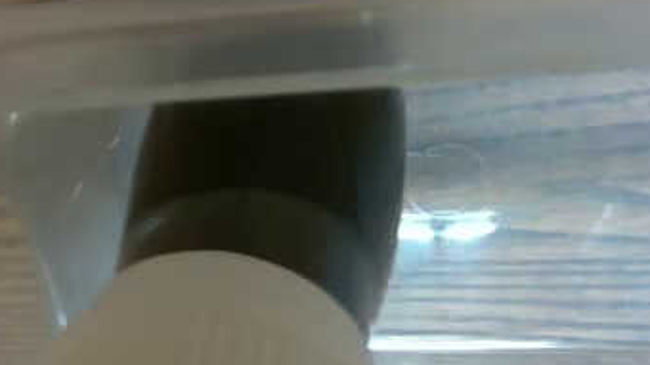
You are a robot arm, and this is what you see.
With pixel <362, 77> set to zero depth, pixel <83, 266> sits at 2.7cm.
From the lens, pixel <427, 119> is about 14.4cm away.
The depth of pixel <37, 83> is 14.1cm.
Pixel <450, 174> sits 15.1cm from the camera.
In this image, the depth of pixel <557, 111> is roughly 14.3cm.
